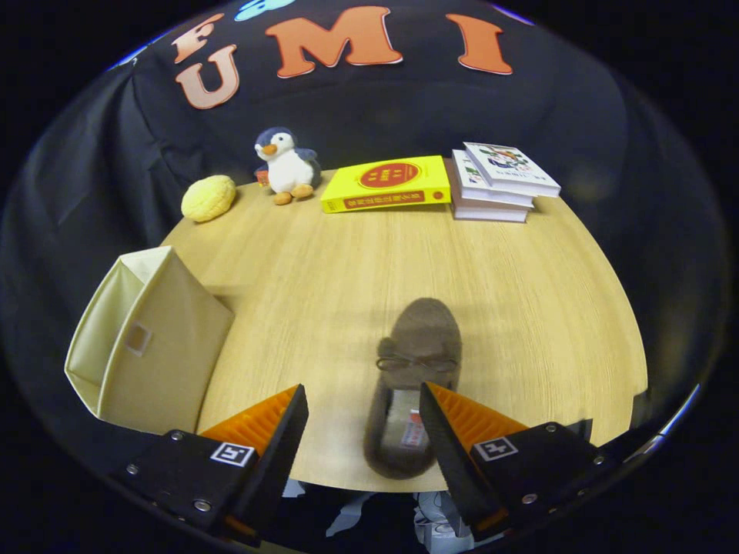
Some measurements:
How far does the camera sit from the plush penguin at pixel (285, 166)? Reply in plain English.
The plush penguin at pixel (285, 166) is at a depth of 523 mm.

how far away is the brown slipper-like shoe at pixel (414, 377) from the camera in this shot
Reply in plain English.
The brown slipper-like shoe at pixel (414, 377) is at a depth of 202 mm.

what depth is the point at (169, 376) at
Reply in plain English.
The depth at the point at (169, 376) is 210 mm.

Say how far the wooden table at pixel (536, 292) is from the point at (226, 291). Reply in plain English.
distance from the wooden table at pixel (536, 292) to the point at (226, 291) is roughly 515 mm

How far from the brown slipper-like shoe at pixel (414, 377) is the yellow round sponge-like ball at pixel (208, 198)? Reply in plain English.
In the real scene, the yellow round sponge-like ball at pixel (208, 198) and the brown slipper-like shoe at pixel (414, 377) are separated by 673 mm, point to point.

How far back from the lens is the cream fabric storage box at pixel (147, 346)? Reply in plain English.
Along the camera's viewing axis, the cream fabric storage box at pixel (147, 346) is 186 mm out.

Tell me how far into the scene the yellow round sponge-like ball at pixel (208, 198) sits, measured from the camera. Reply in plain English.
The distance from the camera to the yellow round sponge-like ball at pixel (208, 198) is 545 mm.

